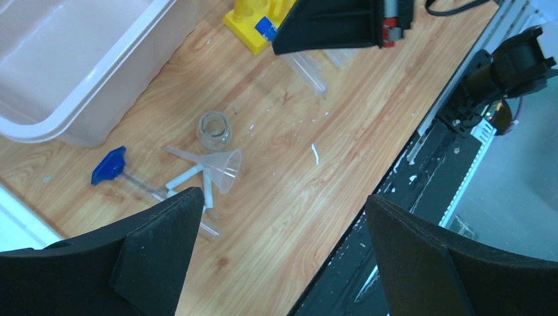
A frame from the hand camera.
Query: If a box is put right beside the funnel on its right-hand side in the picture, is it horizontally closer to the blue cap at (x=109, y=169) than the funnel is?
A) yes B) no
Result: B
Query: Looking through the camera, which side of the blue cap at (x=109, y=169) does the funnel not sit on, right or left?
A) right B) left
Result: B
